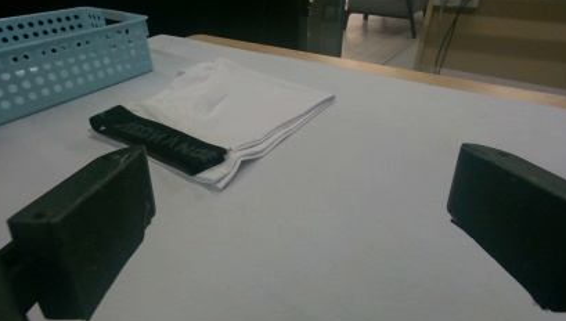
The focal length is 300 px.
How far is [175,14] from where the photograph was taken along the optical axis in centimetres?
130.2

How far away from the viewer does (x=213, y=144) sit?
290 mm

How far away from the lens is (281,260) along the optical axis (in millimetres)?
199

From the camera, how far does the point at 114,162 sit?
0.247ft

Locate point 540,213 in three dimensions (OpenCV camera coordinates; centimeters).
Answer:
(5.6, 1.2, 6.6)

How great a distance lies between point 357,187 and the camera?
0.838ft

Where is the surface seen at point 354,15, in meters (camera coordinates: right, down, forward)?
(0.946, -1.910, 3.966)

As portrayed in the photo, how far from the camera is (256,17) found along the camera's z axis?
1.476 meters

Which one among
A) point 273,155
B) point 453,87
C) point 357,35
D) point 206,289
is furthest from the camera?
point 357,35

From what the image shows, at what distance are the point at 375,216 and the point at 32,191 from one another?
0.296 metres

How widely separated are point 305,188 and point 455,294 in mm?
127

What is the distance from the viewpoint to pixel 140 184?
81 millimetres

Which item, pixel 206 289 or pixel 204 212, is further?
pixel 204 212

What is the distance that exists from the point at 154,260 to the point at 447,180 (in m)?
0.240

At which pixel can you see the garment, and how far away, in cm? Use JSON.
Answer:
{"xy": [229, 104], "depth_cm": 38.9}

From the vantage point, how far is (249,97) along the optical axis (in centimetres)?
40.5

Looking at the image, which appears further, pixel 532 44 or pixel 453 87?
pixel 532 44

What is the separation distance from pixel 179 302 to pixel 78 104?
1.170 feet
